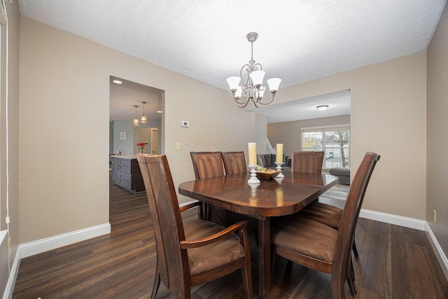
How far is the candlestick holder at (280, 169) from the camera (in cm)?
215.6
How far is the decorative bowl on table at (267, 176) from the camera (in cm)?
185.5
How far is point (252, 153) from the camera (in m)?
1.69
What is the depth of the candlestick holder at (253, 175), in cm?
169.9
